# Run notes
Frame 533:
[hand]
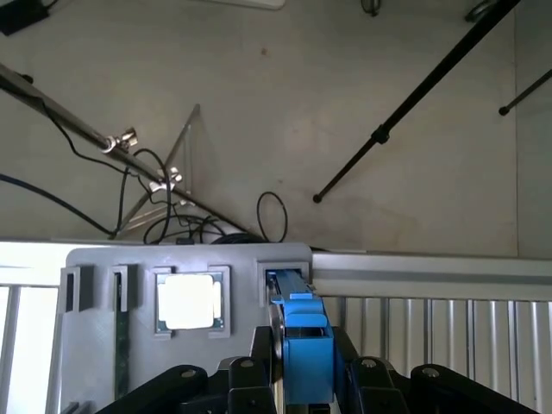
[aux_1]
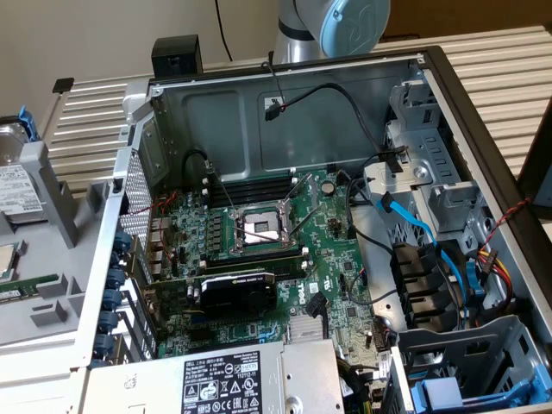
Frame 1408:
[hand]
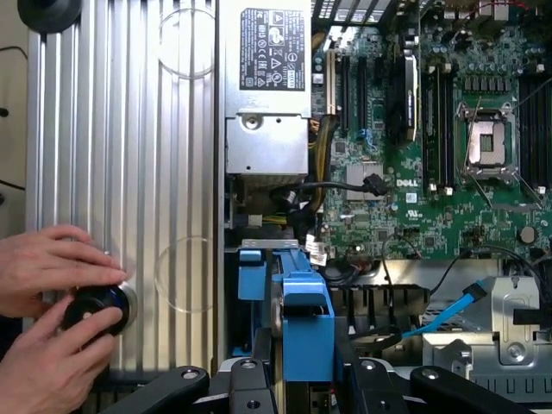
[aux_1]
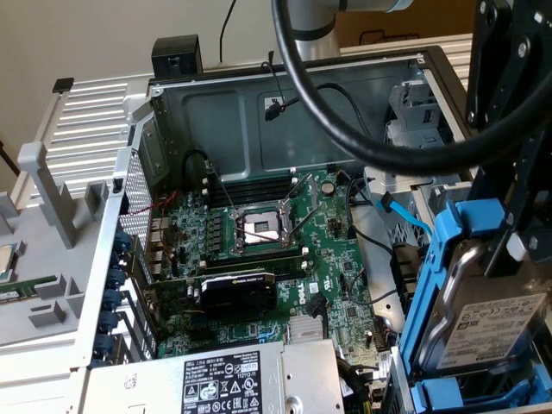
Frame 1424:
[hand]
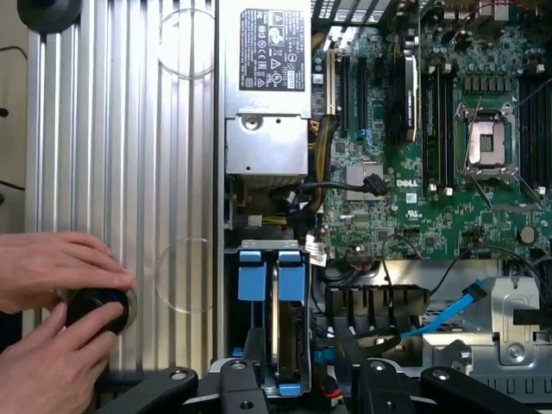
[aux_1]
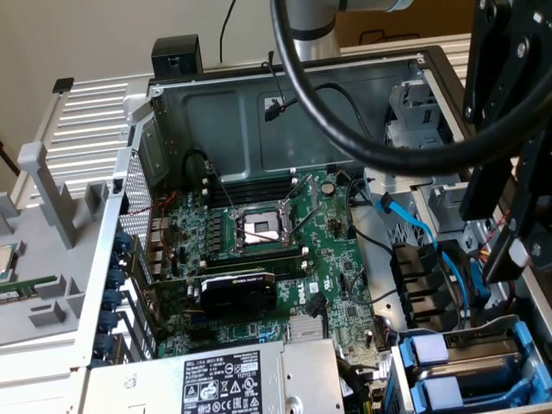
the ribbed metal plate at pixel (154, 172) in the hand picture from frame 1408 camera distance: 0.429 m.
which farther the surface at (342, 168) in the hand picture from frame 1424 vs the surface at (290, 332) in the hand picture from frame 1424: The surface at (342, 168) in the hand picture from frame 1424.
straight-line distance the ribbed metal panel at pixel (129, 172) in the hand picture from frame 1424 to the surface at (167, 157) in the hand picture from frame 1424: 0.051 m.
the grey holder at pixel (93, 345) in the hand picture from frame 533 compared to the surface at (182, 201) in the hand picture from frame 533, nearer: The grey holder at pixel (93, 345) in the hand picture from frame 533.
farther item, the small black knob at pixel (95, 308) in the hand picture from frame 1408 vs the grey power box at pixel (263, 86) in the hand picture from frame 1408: The small black knob.
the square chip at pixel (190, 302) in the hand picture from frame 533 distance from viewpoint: 0.273 m.
